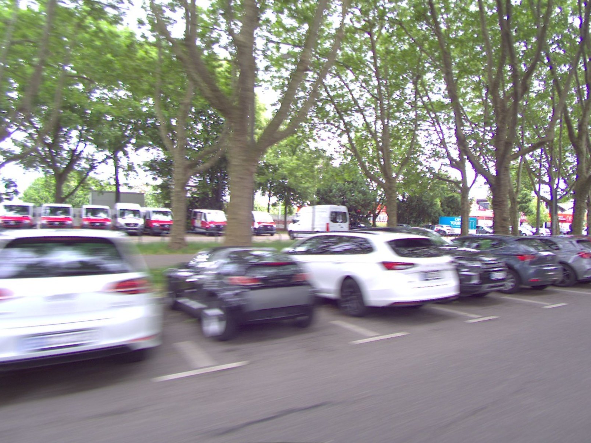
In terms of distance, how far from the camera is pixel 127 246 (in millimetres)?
3677

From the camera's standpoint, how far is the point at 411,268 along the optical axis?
5.89 m

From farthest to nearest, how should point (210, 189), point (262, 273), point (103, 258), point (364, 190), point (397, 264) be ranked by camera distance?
point (364, 190), point (210, 189), point (397, 264), point (262, 273), point (103, 258)

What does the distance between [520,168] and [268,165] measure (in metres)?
26.7

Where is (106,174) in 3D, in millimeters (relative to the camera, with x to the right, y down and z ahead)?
(-20384, -4820, 38618)

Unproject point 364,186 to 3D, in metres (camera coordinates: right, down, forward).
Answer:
(8.63, -4.17, 46.07)

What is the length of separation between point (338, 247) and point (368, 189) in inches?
1743

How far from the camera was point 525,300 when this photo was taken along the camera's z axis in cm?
766

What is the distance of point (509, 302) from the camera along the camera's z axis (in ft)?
23.9

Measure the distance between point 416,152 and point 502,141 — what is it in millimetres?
13569

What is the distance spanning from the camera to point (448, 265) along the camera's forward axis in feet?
21.2

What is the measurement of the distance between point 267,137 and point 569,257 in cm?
898

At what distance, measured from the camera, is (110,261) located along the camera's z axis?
3.47 m

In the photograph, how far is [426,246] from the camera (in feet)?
20.2

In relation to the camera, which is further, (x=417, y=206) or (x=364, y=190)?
(x=417, y=206)

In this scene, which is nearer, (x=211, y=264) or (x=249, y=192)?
(x=211, y=264)

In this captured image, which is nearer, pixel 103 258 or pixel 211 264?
pixel 103 258

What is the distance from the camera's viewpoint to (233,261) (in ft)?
18.2

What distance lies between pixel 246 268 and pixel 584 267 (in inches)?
396

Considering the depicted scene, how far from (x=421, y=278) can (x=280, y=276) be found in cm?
241

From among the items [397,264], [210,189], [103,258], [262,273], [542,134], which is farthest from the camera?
[210,189]

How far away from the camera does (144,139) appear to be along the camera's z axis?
99.0 feet

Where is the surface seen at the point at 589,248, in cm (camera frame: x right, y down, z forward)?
(812, 71, 1030)
